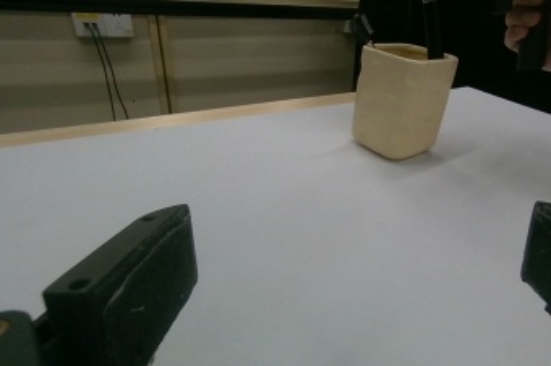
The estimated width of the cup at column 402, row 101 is 9.6 cm.
